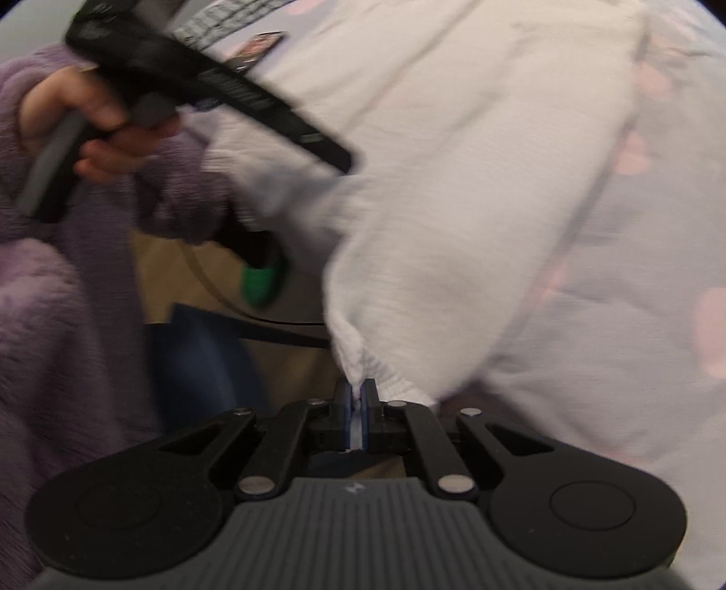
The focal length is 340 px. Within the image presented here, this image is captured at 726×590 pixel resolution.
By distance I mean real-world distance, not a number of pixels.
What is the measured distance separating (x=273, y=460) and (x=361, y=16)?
0.458m

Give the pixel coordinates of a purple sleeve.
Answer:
(54, 295)

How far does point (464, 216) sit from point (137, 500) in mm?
190

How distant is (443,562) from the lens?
3.9 centimetres

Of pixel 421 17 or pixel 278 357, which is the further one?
pixel 278 357

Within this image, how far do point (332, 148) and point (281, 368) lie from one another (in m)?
0.666

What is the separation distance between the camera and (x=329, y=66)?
284 mm

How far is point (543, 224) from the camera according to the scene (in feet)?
0.558

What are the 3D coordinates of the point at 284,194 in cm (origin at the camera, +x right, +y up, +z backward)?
(-6.0, 9.1, -26.4)

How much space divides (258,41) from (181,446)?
50.0cm

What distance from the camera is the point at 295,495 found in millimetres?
55

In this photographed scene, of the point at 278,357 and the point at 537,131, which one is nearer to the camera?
the point at 537,131

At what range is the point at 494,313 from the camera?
17.4 cm

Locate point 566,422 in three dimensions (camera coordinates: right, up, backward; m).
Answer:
(0.120, -0.067, -0.160)

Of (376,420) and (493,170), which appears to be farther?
(493,170)

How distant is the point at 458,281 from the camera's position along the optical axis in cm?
17.8

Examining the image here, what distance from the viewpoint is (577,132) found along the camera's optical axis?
169mm

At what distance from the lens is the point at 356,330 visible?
0.153 m
